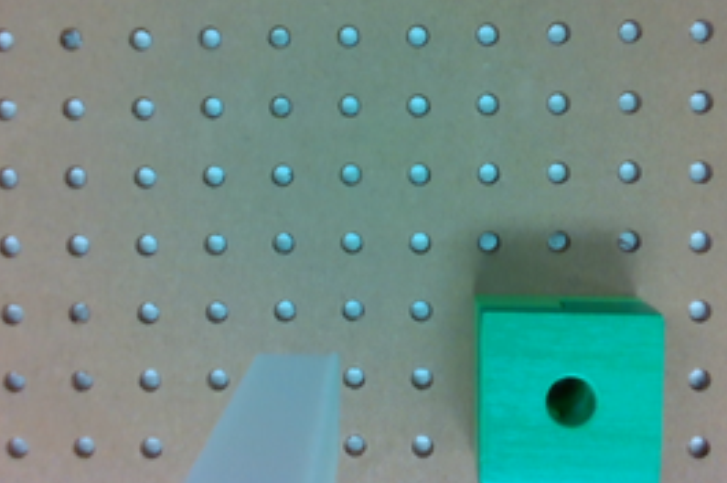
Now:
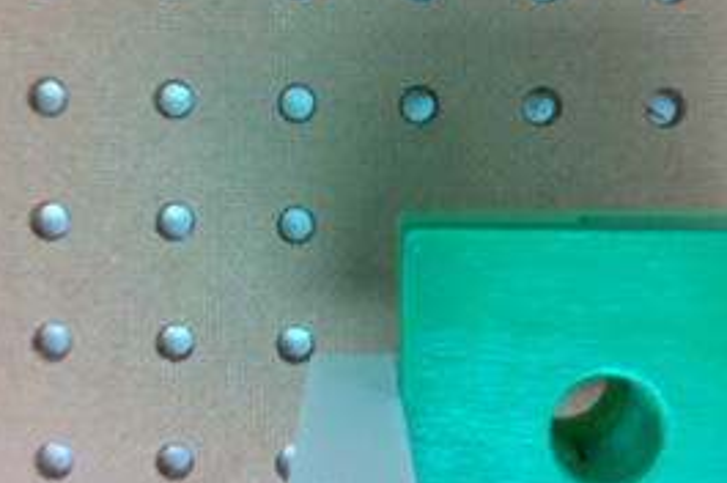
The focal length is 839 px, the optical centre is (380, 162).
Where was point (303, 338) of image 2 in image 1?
[425, 373]
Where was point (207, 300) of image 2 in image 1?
[371, 353]
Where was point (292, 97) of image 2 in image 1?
[416, 238]
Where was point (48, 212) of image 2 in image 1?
[283, 305]
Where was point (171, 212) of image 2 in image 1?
[350, 304]
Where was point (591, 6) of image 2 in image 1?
[585, 186]
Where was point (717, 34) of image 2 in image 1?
[657, 199]
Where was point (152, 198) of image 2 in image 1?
[340, 297]
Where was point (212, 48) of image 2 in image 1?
[372, 213]
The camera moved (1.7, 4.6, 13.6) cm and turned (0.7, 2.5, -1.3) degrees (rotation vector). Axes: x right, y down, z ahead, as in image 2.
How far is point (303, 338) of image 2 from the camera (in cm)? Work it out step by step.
Match in image 1: (425, 373)
Lens distortion: small
Corrected for the turn = (425, 373) rotated by (-0.7, -2.5, 1.3) degrees = (384, 384)
Parallax in x = 384 - 303 = 81 px
Pixels from centre = 384 - 380 = 4 px
Depth = (focal length * move right - pixels from centre * move ahead) / parallax = (839 * 1.7 - 4 * 13.6) / 81 = (1426.3 - 54.4) / 81 = 1371.9 / 81 = 16.9 cm
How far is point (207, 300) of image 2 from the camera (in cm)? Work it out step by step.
Match in image 1: (371, 353)
Lens distortion: small
Corrected for the turn = (371, 353) rotated by (-0.7, -2.5, 1.3) degrees = (330, 363)
Parallax in x = 330 - 207 = 123 px
Pixels from centre = 330 - 380 = -50 px
Depth = (focal length * move right - pixels from centre * move ahead) / parallax = (839 * 1.7 - (-50) * 13.6) / 123 = (1426.3 - (-680)) / 123 = 2106.3 / 123 = 17.1 cm
